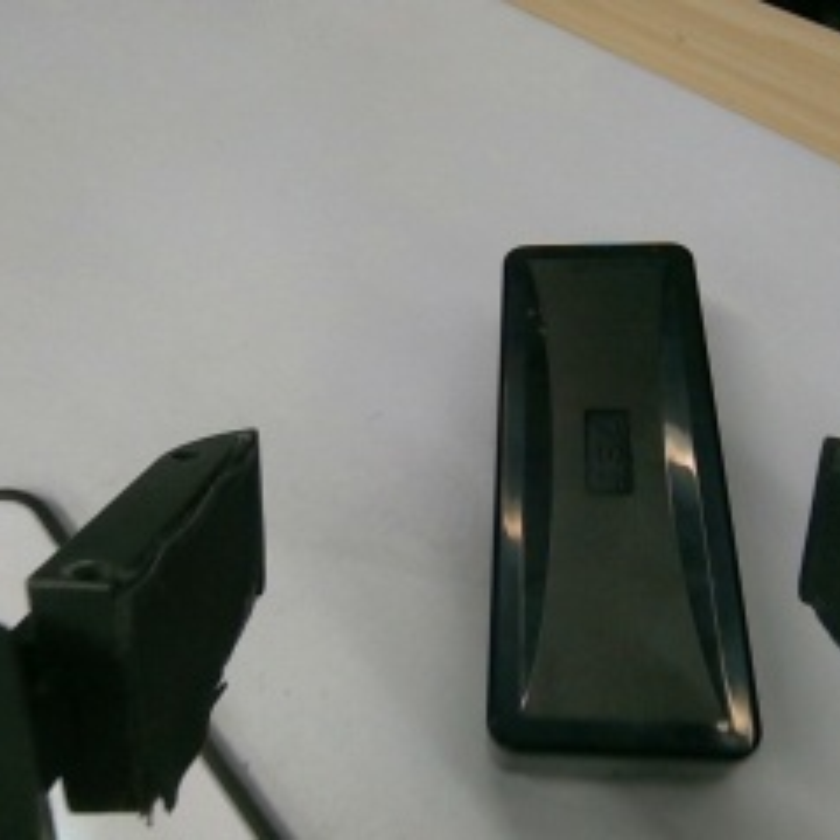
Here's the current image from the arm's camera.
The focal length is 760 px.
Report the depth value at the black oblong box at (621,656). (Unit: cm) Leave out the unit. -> 14.3
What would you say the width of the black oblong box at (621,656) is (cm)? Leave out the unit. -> 4.7
